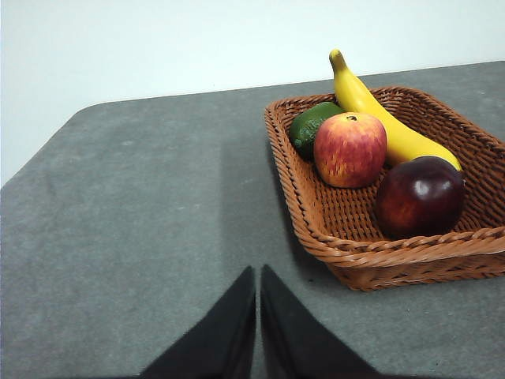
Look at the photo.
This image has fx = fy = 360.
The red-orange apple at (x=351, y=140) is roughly 6.5 cm across.
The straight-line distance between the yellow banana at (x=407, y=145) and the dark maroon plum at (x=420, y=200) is 10.8 cm.
